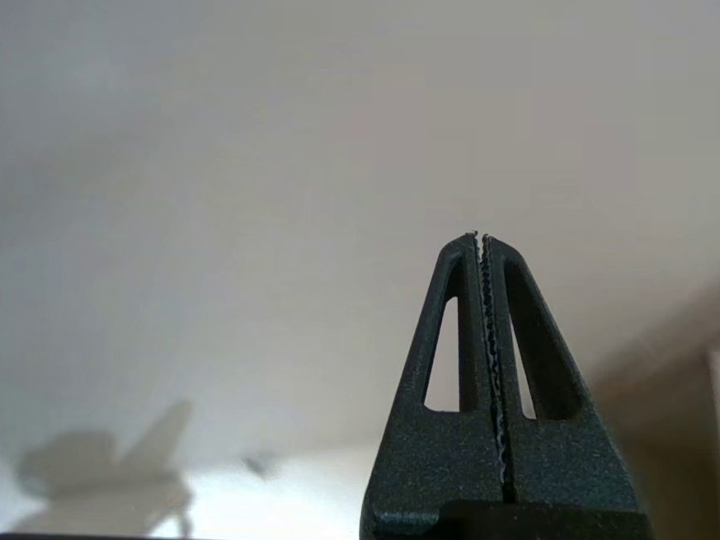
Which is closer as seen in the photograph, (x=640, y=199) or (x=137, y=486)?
(x=640, y=199)

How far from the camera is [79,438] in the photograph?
0.633m

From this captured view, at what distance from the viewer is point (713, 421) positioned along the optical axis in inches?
31.53

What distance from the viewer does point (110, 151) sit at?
30.8cm

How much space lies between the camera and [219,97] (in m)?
0.289

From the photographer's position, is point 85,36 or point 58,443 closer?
point 85,36

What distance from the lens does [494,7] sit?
27.2cm

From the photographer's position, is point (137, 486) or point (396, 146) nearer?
point (396, 146)

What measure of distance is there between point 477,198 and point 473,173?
2.8 cm

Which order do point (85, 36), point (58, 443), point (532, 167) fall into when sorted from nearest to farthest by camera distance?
point (85, 36), point (532, 167), point (58, 443)

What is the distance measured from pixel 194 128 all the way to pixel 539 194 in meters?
0.247

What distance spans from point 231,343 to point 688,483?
96.9cm

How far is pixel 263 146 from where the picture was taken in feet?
1.051

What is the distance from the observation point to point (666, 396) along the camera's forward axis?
2.728 feet

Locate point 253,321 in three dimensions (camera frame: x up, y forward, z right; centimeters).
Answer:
(-4.5, 48.4, -9.2)

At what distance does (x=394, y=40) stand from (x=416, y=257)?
0.200 metres

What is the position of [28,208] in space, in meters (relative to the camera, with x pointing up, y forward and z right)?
(0.035, 0.333, -0.190)

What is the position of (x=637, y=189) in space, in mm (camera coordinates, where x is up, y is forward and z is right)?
(67, 412, 227)

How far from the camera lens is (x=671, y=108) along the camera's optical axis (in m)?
0.339

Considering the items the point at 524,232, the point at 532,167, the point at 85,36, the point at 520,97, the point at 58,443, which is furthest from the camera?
the point at 58,443

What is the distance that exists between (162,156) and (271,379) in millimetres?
332

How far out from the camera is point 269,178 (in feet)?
1.123

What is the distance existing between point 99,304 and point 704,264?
0.587 metres
